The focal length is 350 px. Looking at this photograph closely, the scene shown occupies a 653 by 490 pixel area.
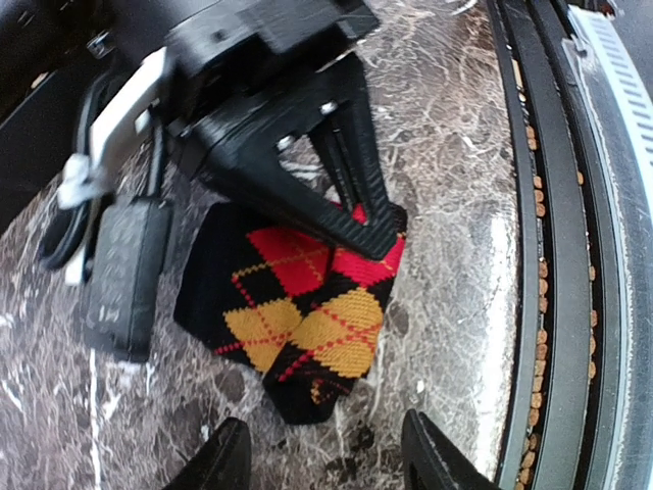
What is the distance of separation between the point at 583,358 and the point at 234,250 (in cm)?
18.3

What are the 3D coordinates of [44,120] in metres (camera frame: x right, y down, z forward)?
(-0.225, -0.103, 0.214)

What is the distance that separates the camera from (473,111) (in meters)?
0.188

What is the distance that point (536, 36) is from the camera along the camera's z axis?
205 mm

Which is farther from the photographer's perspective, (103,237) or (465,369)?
(465,369)

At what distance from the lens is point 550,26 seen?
0.678 ft

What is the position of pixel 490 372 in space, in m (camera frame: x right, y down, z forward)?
(0.076, 0.056, 0.135)

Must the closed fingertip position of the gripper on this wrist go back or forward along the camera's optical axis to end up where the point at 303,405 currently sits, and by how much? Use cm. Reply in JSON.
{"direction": "forward", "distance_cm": 4.5}

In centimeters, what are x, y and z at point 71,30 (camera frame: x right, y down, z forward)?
(-10.0, -8.8, 9.9)

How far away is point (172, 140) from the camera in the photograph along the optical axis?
0.110 metres

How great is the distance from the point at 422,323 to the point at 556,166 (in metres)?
0.119

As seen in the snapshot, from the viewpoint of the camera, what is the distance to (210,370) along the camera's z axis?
0.162m

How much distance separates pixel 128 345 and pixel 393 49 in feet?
0.799

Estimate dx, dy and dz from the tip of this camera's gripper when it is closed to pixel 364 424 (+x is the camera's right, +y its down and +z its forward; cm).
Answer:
(1.8, 2.4, 4.6)

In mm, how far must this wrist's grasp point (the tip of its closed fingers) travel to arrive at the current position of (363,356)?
41

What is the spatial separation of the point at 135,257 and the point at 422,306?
0.121 m

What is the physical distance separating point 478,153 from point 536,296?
8.4cm

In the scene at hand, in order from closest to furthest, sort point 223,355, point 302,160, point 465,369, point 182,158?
point 182,158, point 465,369, point 223,355, point 302,160

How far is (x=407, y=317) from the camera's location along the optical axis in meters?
0.153

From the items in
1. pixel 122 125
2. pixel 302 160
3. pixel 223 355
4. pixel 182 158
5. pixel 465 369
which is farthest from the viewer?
pixel 302 160

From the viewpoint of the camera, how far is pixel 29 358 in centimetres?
19.0

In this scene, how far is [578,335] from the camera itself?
130mm

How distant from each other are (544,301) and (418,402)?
0.079 metres

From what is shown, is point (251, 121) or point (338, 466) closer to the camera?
point (251, 121)

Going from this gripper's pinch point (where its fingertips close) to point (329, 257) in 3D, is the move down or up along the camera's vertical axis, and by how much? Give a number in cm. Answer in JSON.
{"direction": "up", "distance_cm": 4.9}

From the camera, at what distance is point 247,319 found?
16.5 cm

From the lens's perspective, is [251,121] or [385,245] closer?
[251,121]
